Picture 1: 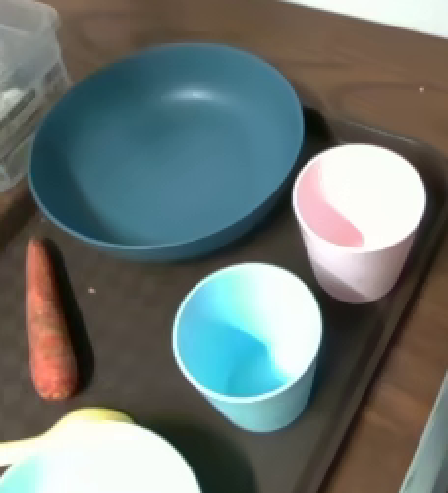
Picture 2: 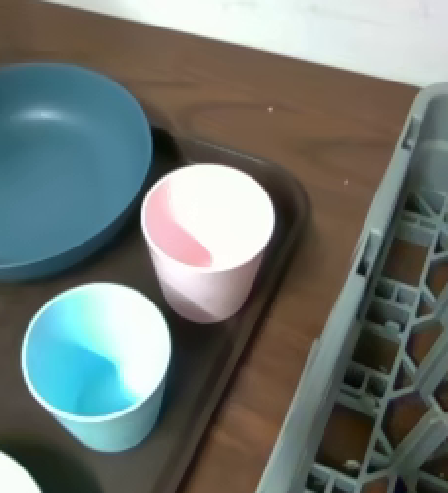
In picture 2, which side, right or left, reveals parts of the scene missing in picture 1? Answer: Right.
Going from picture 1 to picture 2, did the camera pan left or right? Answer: Right.
